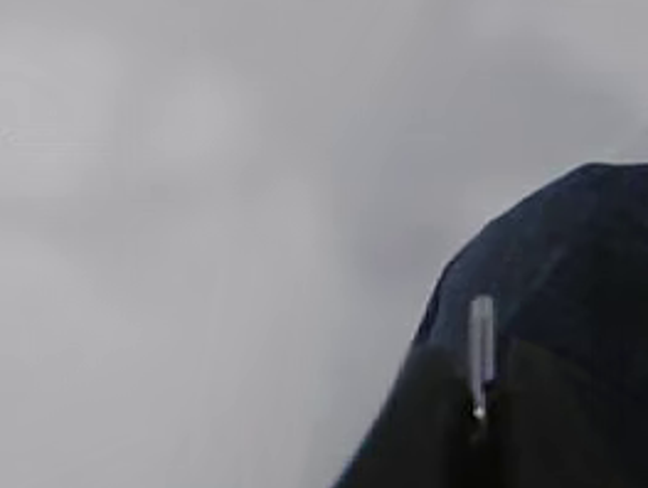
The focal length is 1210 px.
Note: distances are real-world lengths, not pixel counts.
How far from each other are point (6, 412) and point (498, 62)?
16.8 centimetres

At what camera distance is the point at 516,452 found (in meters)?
0.098

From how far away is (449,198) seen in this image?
0.343m

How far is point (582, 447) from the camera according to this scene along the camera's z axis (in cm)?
9.5

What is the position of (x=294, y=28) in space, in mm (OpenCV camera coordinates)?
(-9, -64, 359)

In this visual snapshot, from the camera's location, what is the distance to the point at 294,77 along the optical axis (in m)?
0.356

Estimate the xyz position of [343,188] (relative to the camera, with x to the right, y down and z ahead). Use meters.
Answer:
(0.006, -0.016, 0.348)

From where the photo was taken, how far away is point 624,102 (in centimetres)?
34.2

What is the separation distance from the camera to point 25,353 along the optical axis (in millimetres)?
350

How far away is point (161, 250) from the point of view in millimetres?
351

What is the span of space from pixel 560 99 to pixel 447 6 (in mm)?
44

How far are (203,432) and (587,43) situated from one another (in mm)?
155

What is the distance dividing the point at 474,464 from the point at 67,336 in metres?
0.254

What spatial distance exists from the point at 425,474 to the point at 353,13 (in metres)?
0.278

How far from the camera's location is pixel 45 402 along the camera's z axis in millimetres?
347

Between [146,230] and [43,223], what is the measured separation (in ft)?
0.096

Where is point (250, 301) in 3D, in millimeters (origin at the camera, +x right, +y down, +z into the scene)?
(-20, 16, 345)

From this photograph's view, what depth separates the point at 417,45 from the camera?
0.353 meters
